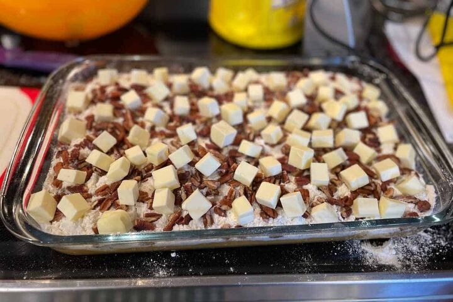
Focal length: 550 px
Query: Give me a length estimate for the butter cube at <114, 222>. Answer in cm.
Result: Roughly 2.6 cm.
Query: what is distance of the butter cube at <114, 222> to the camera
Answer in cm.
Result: Close to 39.8 cm.
